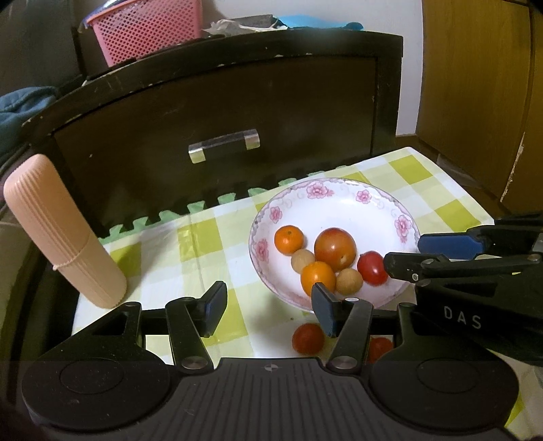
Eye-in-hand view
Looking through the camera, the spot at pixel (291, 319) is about 23.7 cm away.
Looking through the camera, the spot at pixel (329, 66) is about 27.6 cm away.
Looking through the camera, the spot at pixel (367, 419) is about 3.9 cm away.
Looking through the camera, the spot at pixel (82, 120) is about 23.5 cm away.
